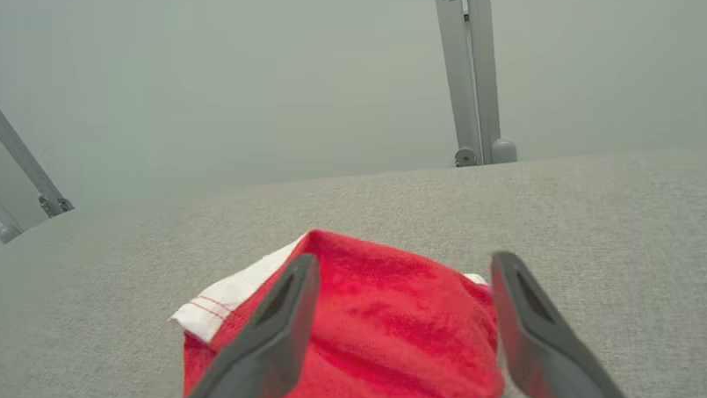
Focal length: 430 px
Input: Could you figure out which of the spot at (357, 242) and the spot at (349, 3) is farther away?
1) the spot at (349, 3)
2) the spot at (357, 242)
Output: 1
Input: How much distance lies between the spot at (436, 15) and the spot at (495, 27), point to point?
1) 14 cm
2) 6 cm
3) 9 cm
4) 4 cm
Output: 3
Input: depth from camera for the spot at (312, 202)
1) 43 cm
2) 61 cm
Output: 1
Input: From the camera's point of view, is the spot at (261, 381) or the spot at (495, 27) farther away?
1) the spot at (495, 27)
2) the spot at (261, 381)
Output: 1
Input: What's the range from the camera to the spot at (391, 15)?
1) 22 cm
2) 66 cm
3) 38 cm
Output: 2
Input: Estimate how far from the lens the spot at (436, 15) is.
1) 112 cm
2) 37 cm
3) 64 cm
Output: 3
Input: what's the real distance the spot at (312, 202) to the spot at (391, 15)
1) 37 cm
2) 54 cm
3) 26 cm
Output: 1
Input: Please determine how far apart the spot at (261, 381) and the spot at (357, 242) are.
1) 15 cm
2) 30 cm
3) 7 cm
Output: 1
